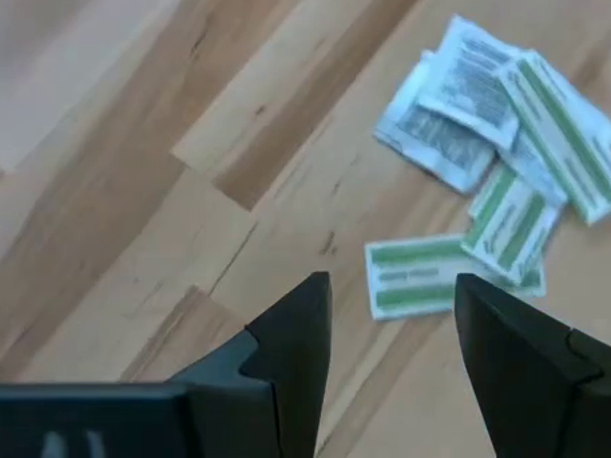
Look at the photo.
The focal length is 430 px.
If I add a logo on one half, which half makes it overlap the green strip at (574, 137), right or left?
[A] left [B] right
[B]
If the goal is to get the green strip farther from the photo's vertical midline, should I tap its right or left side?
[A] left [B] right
[A]
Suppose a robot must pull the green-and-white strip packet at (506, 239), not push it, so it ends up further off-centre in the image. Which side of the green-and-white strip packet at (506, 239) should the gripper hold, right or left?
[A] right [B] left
[A]
